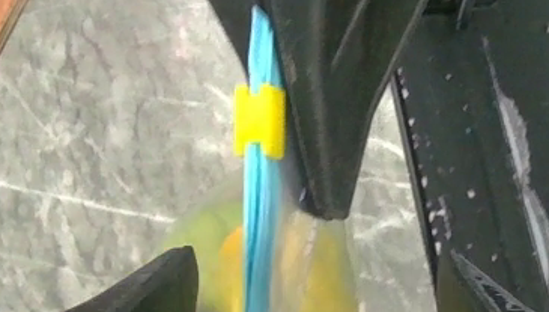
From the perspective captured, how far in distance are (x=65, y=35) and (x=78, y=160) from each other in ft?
0.287

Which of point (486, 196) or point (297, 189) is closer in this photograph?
point (297, 189)

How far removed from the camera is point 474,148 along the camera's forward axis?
0.401 m

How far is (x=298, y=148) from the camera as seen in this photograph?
0.488 ft

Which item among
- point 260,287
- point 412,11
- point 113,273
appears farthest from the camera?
point 113,273

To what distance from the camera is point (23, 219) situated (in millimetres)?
393

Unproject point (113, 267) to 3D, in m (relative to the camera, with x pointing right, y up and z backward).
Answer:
(-0.091, -0.064, -0.381)

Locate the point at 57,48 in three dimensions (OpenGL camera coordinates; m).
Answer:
(-0.136, 0.067, -0.434)

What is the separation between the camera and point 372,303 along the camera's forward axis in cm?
37.0

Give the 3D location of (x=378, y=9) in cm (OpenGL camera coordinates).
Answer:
(2.7, 3.7, -16.4)

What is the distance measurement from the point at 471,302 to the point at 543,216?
11.87 inches

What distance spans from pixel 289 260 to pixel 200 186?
258mm

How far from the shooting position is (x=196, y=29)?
438 mm

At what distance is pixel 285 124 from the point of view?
0.145 metres

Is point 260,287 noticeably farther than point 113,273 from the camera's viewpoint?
No

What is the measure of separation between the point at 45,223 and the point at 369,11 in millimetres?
288

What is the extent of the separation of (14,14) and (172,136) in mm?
131

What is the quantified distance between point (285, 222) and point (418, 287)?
0.254m

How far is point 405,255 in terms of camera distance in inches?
14.97

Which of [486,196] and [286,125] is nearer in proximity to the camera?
[286,125]

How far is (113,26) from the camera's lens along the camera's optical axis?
440mm

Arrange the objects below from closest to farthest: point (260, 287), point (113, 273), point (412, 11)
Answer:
point (260, 287) < point (412, 11) < point (113, 273)

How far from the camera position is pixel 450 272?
0.448 feet
